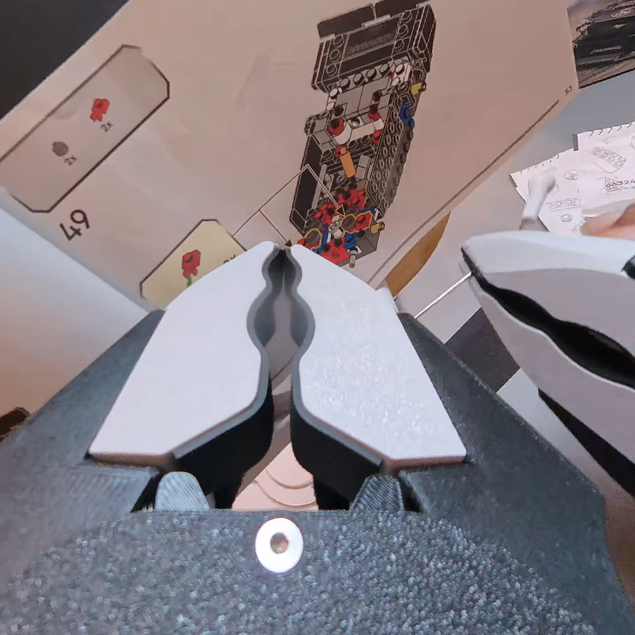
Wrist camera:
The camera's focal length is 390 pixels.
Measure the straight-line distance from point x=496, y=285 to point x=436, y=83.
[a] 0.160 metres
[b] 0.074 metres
b

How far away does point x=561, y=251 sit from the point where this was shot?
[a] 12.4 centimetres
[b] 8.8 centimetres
a

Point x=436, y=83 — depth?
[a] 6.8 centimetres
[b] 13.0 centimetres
b

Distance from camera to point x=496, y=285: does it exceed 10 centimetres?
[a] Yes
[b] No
a

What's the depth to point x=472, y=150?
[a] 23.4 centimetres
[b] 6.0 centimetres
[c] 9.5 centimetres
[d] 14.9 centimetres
d

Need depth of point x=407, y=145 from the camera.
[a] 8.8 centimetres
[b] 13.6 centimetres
b

